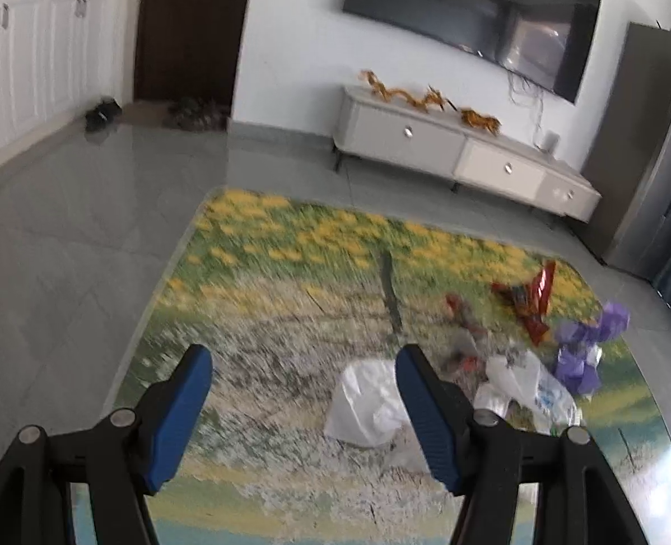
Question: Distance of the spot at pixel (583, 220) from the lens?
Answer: 191.9 cm

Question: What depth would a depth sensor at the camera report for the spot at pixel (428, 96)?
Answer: 161.1 cm

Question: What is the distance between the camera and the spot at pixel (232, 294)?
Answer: 27.9 cm

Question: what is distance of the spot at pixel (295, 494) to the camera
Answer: 16.9 cm

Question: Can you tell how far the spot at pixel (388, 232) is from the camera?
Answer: 42.2 cm

